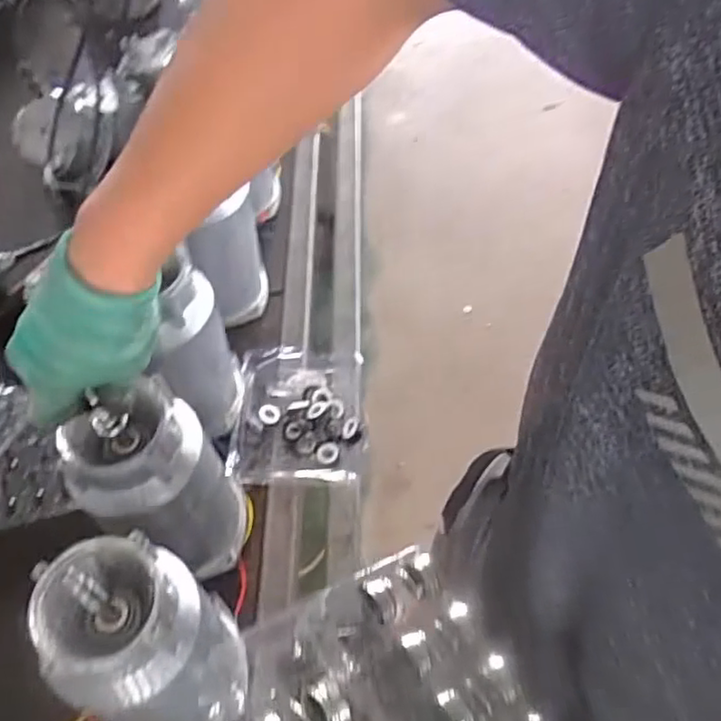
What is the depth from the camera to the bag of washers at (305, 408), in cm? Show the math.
Edge pixels: (288, 347), (288, 477)
Real size across the view: about 14.9 cm
Size in pixels = 477 - 347 = 130 px
Focal length: about 630 px
Depth = focal length * real size / size in pixels = 630 * 14.9 / 130 = 72.2 cm
